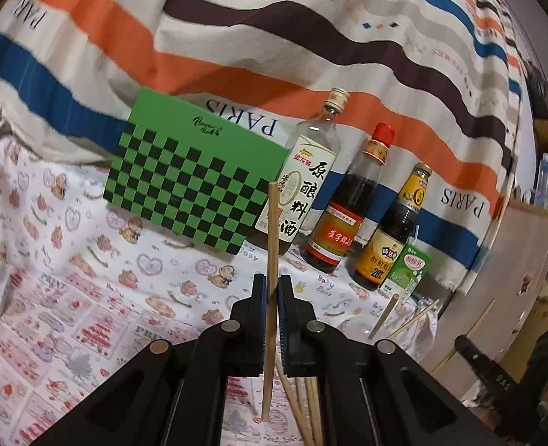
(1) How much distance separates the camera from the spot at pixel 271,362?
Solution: 0.114 metres.
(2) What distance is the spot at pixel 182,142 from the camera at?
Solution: 0.208 metres.
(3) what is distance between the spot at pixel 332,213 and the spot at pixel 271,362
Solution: 0.264 metres.
